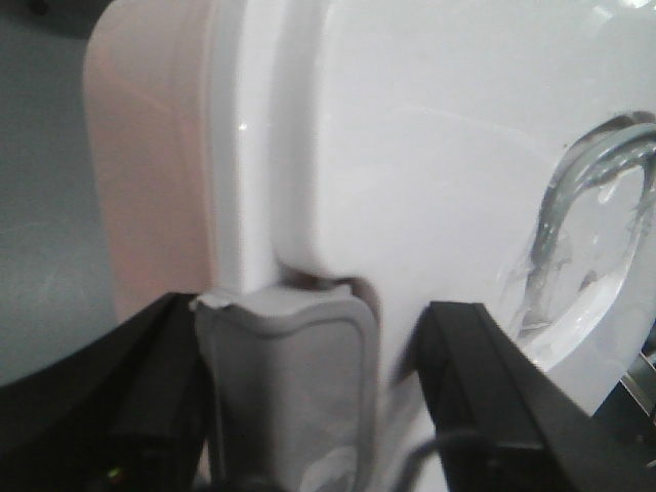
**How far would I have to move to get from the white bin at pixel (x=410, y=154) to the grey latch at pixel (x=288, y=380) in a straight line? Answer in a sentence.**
Between the white bin at pixel (x=410, y=154) and the grey latch at pixel (x=288, y=380), the distance is 0.050 m.

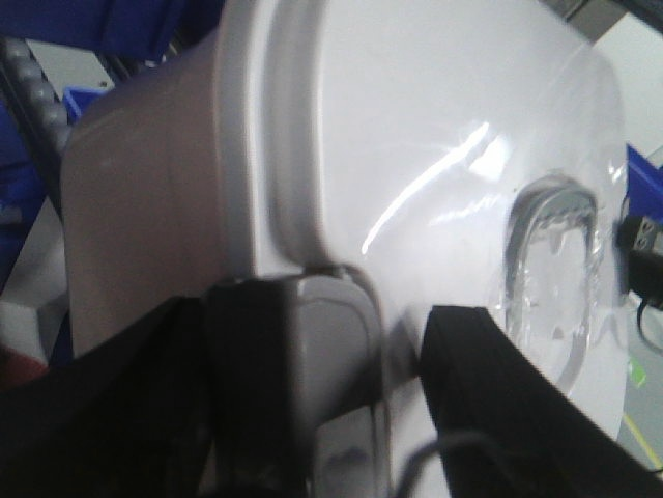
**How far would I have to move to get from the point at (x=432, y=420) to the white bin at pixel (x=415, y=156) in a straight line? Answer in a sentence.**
Between the point at (x=432, y=420) and the white bin at pixel (x=415, y=156), the distance is 0.058 m.

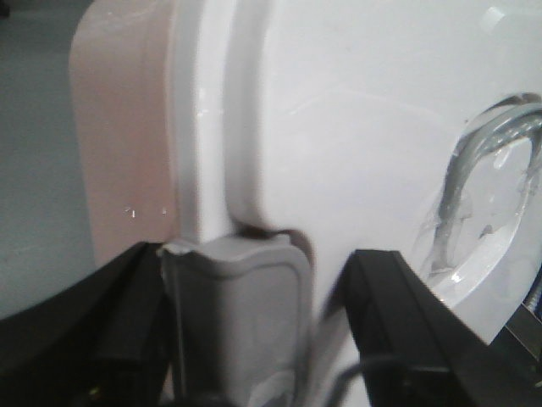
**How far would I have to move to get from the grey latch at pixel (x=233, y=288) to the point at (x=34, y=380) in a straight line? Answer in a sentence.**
Between the grey latch at pixel (x=233, y=288) and the point at (x=34, y=380), the distance is 0.038 m.

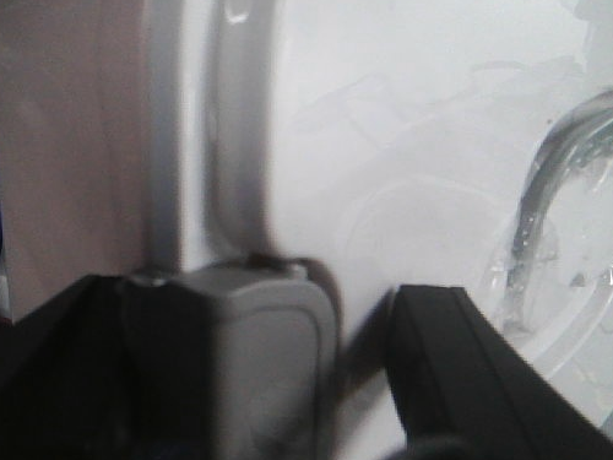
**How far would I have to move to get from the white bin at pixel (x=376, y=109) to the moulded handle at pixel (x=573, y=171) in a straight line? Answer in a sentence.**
Between the white bin at pixel (x=376, y=109) and the moulded handle at pixel (x=573, y=171), the distance is 0.078 m.

